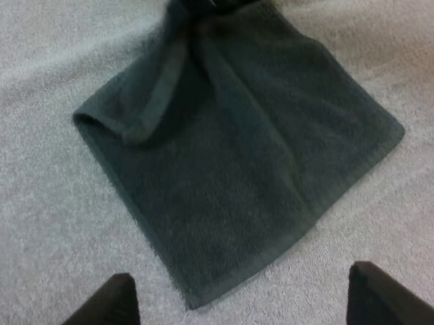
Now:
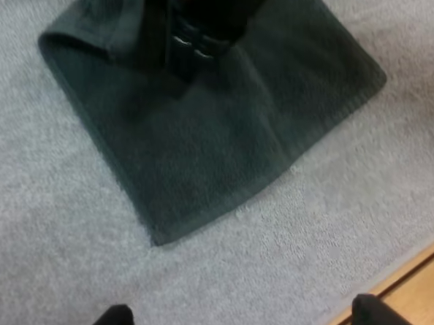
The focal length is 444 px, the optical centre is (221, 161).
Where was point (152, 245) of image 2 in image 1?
[187, 309]
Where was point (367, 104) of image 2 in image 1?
[387, 157]
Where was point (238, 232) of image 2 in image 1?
[269, 292]
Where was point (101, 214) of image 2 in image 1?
[138, 280]
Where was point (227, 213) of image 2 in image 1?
[257, 273]
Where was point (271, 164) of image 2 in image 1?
[297, 222]
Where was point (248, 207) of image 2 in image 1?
[276, 266]
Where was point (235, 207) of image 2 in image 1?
[264, 266]
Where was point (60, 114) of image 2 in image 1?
[97, 186]
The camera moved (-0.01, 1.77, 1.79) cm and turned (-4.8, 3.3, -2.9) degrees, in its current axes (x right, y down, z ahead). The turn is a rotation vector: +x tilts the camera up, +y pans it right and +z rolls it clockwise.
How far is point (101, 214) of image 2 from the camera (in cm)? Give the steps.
In image 1: (138, 280)
Lens distortion: small
Corrected for the turn = (138, 280) rotated by (4.8, -3.3, 2.9) degrees = (108, 237)
Disparity in y = 237 - 214 = 23 px
Pixels from centre = 237 - 161 = 76 px
Depth = (focal length * move down - pixels from centre * move ahead) / disparity = (444 * 1.77 - 76 * 1.79) / 23 = (785.88 - 136.04) / 23 = 649.84 / 23 = 28.3 cm
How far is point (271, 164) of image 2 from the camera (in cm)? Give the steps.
In image 1: (297, 222)
Lens distortion: small
Corrected for the turn = (297, 222) rotated by (4.8, -3.3, 2.9) degrees = (268, 187)
Disparity in y = 187 - 164 = 23 px
Pixels from centre = 187 - 161 = 26 px
Depth = (focal length * move down - pixels from centre * move ahead) / disparity = (444 * 1.77 - 26 * 1.79) / 23 = (785.88 - 46.54) / 23 = 739.34 / 23 = 32.1 cm
